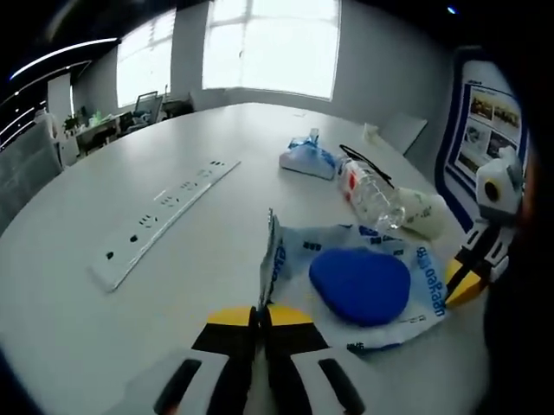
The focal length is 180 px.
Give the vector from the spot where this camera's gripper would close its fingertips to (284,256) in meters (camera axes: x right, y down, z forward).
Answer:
(0.016, -0.020, 0.026)

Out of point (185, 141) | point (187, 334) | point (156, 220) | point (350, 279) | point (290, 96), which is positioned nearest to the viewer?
point (187, 334)

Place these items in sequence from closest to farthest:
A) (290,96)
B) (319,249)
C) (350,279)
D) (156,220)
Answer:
(350,279), (319,249), (156,220), (290,96)

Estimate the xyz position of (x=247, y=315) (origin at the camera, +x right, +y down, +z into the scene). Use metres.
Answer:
(-0.012, 0.052, 0.091)

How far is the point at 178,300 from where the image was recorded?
0.132m

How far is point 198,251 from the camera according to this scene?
6.80 inches

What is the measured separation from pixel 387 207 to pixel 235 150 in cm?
31.4

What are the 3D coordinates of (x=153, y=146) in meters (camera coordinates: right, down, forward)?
(-0.325, -0.207, 0.419)

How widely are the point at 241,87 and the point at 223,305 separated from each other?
251.6 cm

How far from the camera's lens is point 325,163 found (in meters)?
0.288

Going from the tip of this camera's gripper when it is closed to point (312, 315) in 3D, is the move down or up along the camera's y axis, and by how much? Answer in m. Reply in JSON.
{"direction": "down", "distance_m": 0.022}

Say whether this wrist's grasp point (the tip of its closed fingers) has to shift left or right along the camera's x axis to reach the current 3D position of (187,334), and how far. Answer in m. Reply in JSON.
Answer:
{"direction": "left", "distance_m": 0.059}

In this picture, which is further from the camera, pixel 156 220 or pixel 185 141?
pixel 185 141

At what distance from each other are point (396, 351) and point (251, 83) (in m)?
2.560

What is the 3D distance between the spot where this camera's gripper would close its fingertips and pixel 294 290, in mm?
24

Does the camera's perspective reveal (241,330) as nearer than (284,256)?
Yes

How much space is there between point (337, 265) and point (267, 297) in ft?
0.213

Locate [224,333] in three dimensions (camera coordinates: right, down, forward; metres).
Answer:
(-0.020, 0.053, 0.072)

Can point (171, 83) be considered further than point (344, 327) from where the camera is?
Yes

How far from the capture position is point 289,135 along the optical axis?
48.5cm

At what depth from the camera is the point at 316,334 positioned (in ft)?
0.232

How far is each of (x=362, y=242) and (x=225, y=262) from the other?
140 millimetres

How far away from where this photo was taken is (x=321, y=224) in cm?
20.8

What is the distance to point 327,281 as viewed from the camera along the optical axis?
136 millimetres

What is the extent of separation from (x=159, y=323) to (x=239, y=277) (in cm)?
8.2

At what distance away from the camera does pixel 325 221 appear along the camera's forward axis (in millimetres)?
212

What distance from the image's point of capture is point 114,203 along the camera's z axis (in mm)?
224
